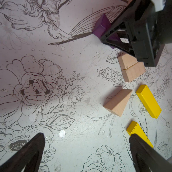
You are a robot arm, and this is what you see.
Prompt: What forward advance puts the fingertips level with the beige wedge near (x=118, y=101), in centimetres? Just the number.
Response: 9.5

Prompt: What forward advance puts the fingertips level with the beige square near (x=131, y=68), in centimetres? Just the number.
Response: 15.1

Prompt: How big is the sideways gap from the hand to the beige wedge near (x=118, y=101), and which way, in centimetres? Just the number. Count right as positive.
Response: 6.0

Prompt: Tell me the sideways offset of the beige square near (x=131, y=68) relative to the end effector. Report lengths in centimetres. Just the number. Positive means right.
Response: 9.9

